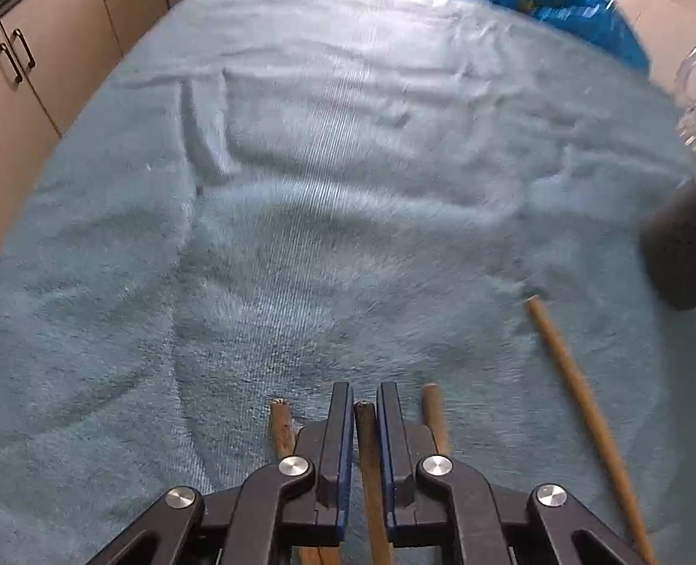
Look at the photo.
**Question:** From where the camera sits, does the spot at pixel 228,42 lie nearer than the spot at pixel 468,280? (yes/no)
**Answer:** no

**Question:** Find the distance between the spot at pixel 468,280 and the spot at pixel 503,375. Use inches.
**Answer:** roughly 1.9in

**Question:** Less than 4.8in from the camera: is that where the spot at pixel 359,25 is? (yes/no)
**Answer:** no

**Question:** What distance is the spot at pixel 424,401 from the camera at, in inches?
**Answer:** roughly 5.7in

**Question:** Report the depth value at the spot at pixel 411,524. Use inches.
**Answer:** roughly 2.5in

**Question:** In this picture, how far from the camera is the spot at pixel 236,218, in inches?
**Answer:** roughly 6.9in

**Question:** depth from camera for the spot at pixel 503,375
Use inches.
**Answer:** roughly 6.0in

